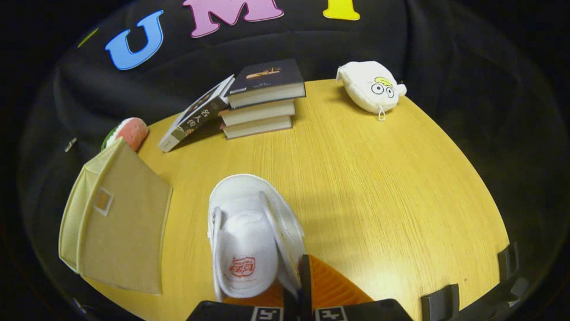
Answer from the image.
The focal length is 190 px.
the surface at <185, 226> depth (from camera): 287 millimetres
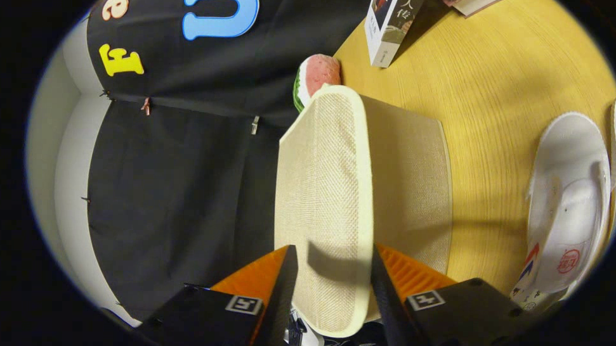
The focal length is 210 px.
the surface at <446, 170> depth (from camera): 206 millimetres
